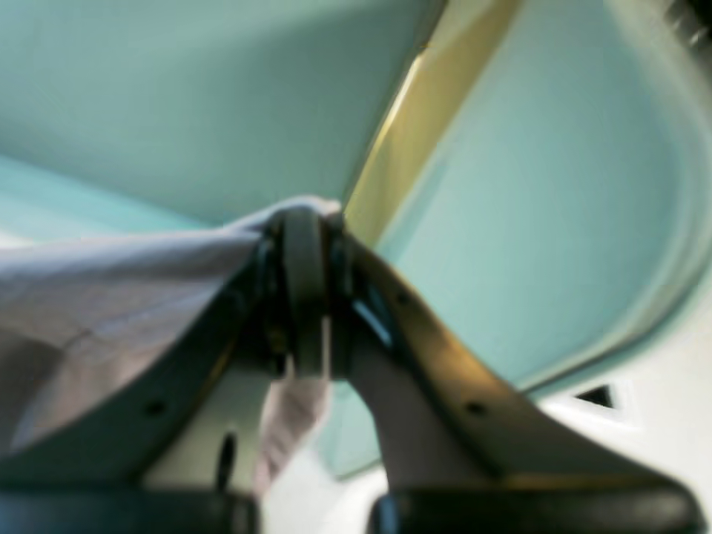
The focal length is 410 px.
Of the spot at column 423, row 319 and the spot at column 623, row 164, the one nearer the lens is the spot at column 423, row 319.
When the spot at column 39, row 242 and the spot at column 581, row 204 are compared by camera distance, the farther is the spot at column 39, row 242.
The camera is separated from the spot at column 593, row 204 by 214 millimetres.
The spot at column 55, row 504 is at a depth of 34 millimetres.
